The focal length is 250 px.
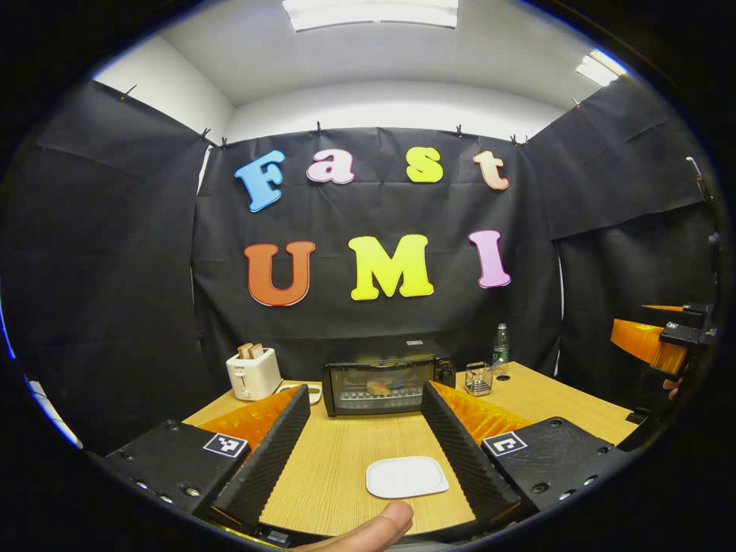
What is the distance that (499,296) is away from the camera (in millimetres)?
944

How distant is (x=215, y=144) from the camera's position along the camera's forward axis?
978 mm

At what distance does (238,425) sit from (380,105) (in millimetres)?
1727

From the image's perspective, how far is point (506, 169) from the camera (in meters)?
1.020

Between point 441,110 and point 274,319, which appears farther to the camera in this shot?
point 441,110

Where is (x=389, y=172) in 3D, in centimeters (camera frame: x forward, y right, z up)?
(107.2, 10.1, 56.5)

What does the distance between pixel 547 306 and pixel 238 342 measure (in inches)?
53.93

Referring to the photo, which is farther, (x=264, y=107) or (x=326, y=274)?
(x=264, y=107)

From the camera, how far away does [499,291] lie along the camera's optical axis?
3.112ft

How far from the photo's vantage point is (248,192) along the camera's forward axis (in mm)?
1005

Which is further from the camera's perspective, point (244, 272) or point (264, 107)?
point (264, 107)

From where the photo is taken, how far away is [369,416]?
53.5 cm

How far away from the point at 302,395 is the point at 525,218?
4.032 ft

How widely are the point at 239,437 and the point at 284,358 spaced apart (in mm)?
923

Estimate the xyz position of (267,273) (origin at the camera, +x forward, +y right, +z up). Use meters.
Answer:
(0.951, -0.413, 0.014)

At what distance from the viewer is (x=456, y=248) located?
1011 mm

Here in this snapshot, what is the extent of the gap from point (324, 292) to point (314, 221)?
0.352 metres

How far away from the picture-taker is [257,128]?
111.0cm

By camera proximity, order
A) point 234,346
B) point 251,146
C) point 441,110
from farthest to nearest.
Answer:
point 441,110 > point 251,146 > point 234,346

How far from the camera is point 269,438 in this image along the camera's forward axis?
7.4cm

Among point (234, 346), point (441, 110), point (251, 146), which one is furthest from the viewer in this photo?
point (441, 110)

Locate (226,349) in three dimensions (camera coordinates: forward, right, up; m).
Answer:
(0.873, -0.603, -0.354)

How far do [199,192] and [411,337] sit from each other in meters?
1.239
